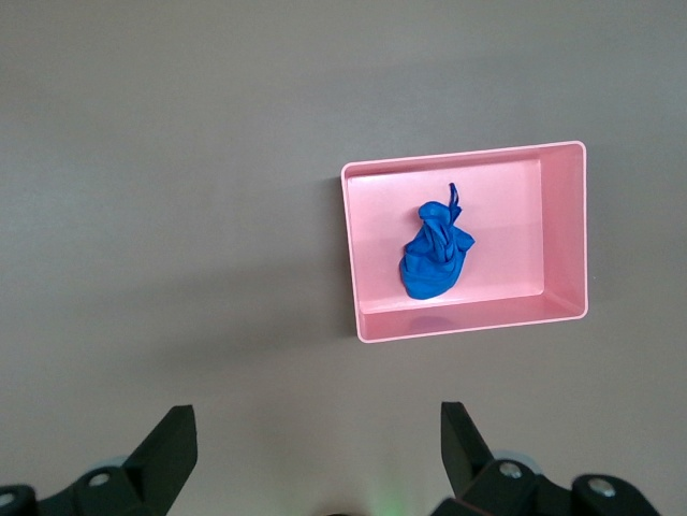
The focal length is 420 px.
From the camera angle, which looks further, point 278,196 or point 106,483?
point 278,196

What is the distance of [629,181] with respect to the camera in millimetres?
637

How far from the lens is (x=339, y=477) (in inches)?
27.65

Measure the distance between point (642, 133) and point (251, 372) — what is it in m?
0.710

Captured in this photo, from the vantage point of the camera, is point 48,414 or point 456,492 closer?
point 456,492

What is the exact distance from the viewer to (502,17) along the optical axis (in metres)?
0.592

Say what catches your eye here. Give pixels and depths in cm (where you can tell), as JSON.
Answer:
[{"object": "pink bin", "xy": [360, 259]}, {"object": "blue cloth", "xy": [435, 259], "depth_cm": 62.0}]

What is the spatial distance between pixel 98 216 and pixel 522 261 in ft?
2.146

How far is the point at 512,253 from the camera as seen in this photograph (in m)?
0.650

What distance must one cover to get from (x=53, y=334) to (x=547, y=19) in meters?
0.885

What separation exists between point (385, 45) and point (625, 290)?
537 millimetres

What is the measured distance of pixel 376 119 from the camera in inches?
24.00

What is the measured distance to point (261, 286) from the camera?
644 mm

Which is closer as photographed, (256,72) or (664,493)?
(256,72)

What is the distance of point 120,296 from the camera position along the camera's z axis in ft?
2.097

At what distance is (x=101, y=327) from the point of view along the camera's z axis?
64.6cm

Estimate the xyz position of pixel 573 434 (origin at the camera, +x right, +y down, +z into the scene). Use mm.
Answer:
(390, 300, 705)

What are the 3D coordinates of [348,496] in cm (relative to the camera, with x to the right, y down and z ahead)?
(0.4, 40.6, 70.8)
